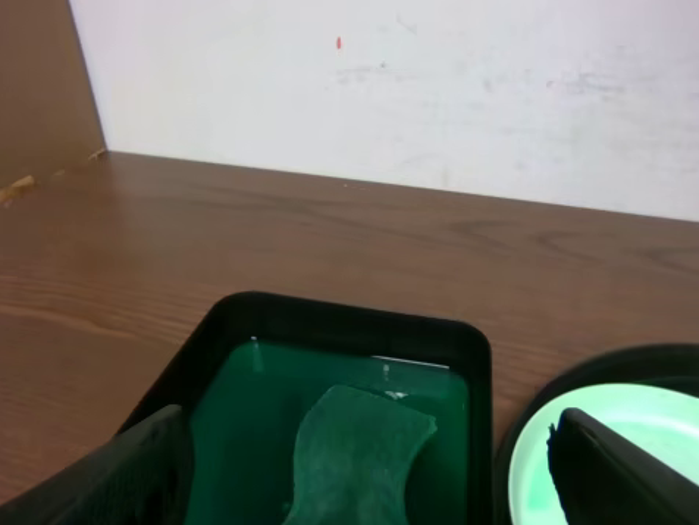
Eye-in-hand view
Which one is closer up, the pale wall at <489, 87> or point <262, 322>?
point <262, 322>
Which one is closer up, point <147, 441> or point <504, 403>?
point <147, 441>
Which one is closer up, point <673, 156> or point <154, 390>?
point <154, 390>
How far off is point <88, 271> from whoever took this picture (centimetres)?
44.4
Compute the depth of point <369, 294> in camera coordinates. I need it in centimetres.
41.7
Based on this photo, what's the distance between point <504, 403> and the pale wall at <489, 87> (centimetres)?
36.9
